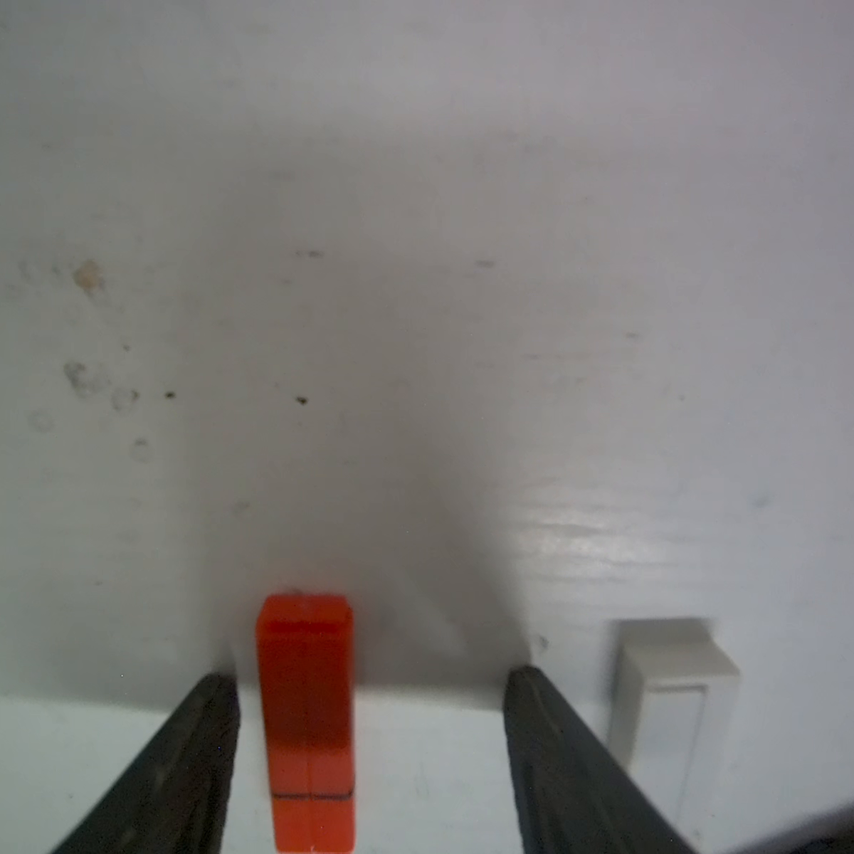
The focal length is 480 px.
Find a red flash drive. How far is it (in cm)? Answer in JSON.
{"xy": [304, 630], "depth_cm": 7.8}
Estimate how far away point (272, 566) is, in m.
0.080
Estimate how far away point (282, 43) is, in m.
0.056
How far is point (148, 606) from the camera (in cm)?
8.3
